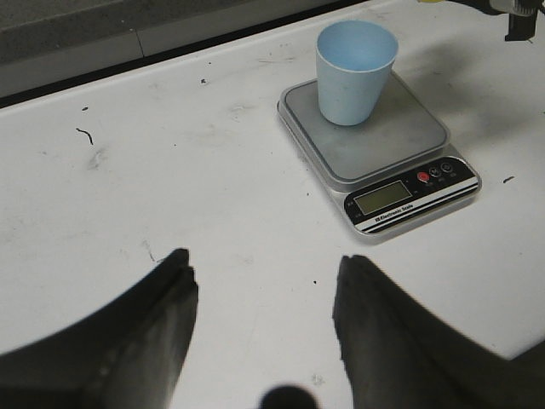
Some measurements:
The real-world distance between point (123, 30) and point (131, 65) is approximately 5.7 cm.
The depth of point (140, 73) is 54.8 cm.
Measured from the camera, point (170, 315) is 9.5 cm away.
In terms of distance to the camera, between point (21, 236) and point (123, 30) the larger belongs to point (123, 30).
Of point (506, 353) and point (367, 366), the lower depth value goes to point (367, 366).
